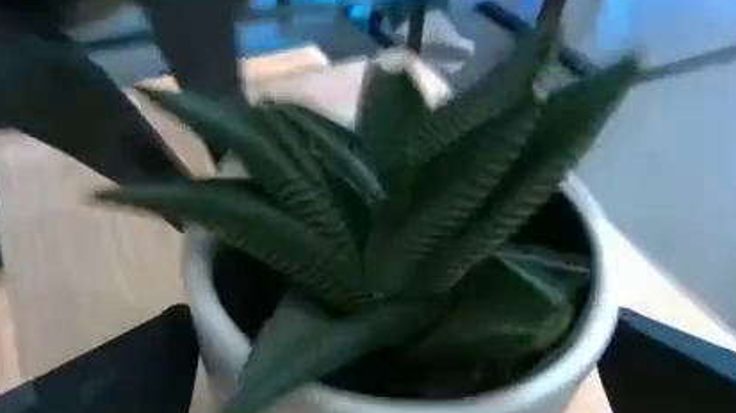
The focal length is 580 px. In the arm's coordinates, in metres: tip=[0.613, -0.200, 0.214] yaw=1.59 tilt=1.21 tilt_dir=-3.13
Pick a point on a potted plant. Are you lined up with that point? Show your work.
Potted plant: at (389, 321)
Where the gripper would land if it went straight down: (415, 338)
Offset right in the picture ≈ -0.006 m
Offset up in the picture ≈ -0.014 m, ignoring height (the point only appears above the landing spot because of the viewpoint)
Picture right, in the arm's axes = (cos(yaw), sin(yaw)) = (cos(1.59), sin(1.59)) = (-0.019, 1.000)
Picture up, in the arm's axes = (-sin(yaw), cos(yaw)) = (-1.000, -0.019)
Move = offset right * picture right + offset up * picture up = -0.006 * (-0.019, 1.000) + (-0.014) * (-1.000, -0.019) = (0.014, -0.006) m
Target = tip + move = (0.613, -0.200) + (0.014, -0.006) = (0.627, -0.206) m
Length of the move = sqrt(0.014^2 + (-0.006)^2) = 0.015 m
Lined up (within 0.02 m)? 0.015 < 0.02, so yes
